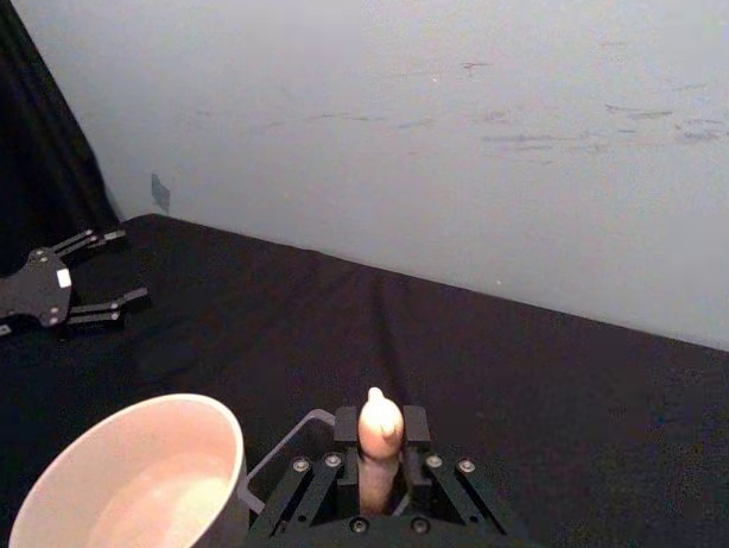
| farthest of the handle at (378, 433) and pixel (530, 13) | Pixel (530, 13). |
| depth reading for pixel (126, 457) | 31.7 cm. |
| distance between pixel (441, 10) and the handle at (378, 433) | 33.7 cm. |
| pixel (211, 226) z-depth | 75.3 cm. |
